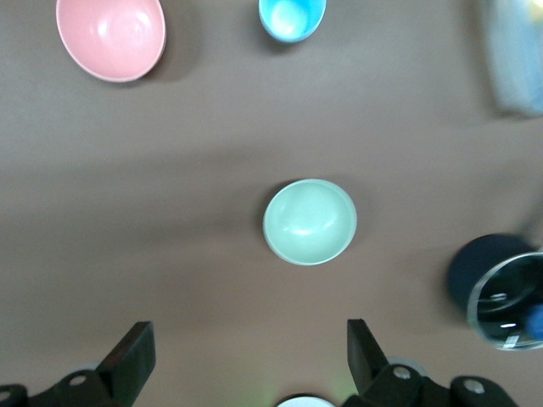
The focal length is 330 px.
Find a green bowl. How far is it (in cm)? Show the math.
Position in the image: (310, 221)
Opposite edges: (277, 255), (343, 189)
Span in pixels = √((343 - 277)² + (255 - 189)²) = 93 px
True span ≈ 14.4 cm
Distance from the camera = focal length · true span / span in pixels = 330 · 14.4 / 93 = 51.1 cm
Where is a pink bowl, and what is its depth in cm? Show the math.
Position in the image: (110, 36)
Opposite edges: (62, 41), (165, 41)
Span in pixels = 165 - 62 = 103 px
True span ≈ 13.1 cm
Distance from the camera = focal length · true span / span in pixels = 330 · 13.1 / 103 = 42.0 cm
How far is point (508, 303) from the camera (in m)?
0.503
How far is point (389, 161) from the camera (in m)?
0.511
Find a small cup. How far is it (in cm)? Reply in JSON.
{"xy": [291, 17], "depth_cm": 44.7}
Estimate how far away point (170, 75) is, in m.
0.476
